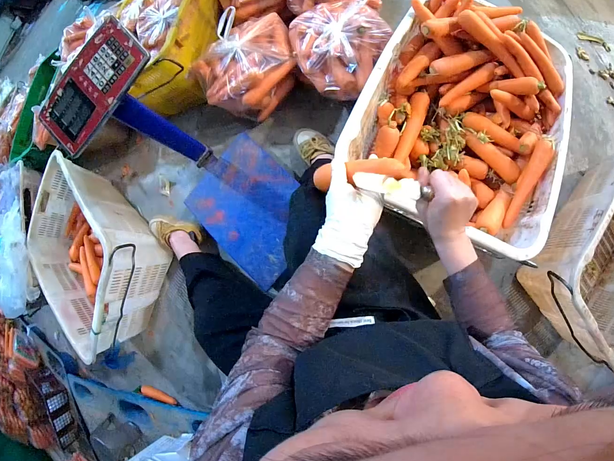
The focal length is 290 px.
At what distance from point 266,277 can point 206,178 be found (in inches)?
14.26

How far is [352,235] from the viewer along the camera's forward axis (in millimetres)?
356

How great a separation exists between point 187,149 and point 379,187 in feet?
2.123

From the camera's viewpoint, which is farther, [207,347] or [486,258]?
[486,258]

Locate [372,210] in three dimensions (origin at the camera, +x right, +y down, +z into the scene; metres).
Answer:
(0.085, -0.026, 0.369)

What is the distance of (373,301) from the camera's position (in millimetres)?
419

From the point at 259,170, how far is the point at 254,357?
594 mm

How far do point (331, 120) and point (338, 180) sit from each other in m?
0.580

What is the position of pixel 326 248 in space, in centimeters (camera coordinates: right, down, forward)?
(2.4, 2.3, 36.6)

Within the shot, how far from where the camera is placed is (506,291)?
73.7cm

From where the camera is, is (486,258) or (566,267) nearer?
(566,267)

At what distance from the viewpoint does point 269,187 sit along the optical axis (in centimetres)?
82.4

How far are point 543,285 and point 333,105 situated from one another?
848 mm

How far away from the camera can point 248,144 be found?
837 millimetres

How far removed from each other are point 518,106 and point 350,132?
1.404 feet

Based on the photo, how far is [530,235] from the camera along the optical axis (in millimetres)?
465

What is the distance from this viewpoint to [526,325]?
735 millimetres

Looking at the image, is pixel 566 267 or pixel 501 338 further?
pixel 566 267

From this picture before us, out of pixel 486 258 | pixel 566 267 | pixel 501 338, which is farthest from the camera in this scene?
pixel 486 258

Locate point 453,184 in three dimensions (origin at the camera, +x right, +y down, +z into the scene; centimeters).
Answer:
(20.4, -6.6, 36.6)

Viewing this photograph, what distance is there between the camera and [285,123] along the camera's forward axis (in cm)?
90.8

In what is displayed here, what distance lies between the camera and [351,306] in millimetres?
426

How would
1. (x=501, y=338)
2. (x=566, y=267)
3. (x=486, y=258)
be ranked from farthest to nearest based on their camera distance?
(x=486, y=258)
(x=566, y=267)
(x=501, y=338)
